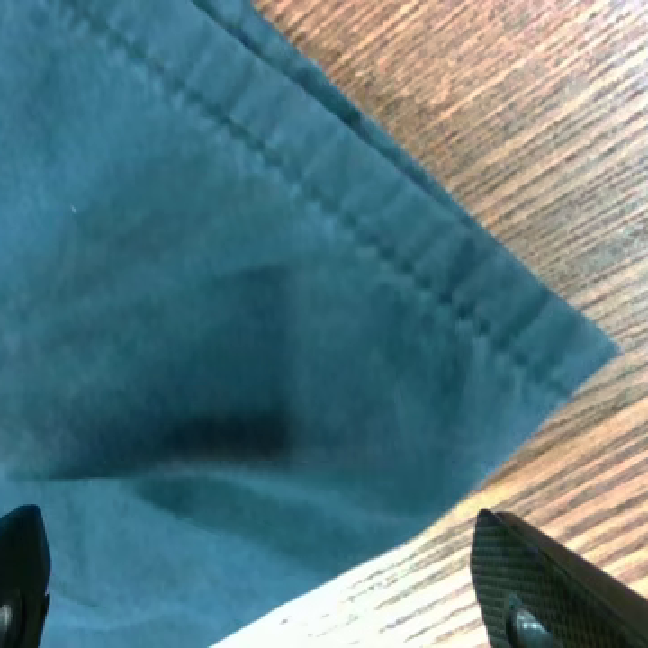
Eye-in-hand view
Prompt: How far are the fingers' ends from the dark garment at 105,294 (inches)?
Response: 1.9

